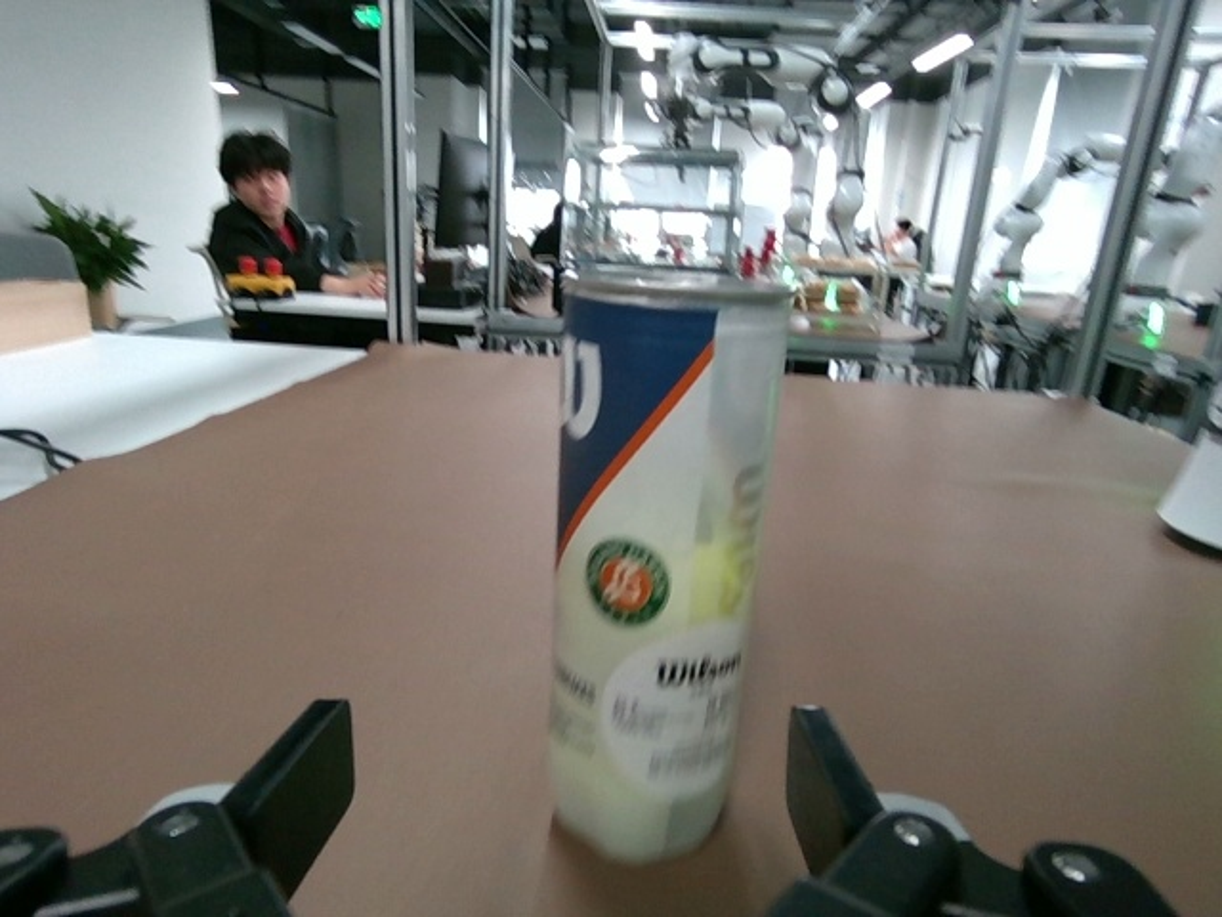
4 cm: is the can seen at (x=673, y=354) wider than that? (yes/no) yes
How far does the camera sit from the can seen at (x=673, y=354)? 0.208 m
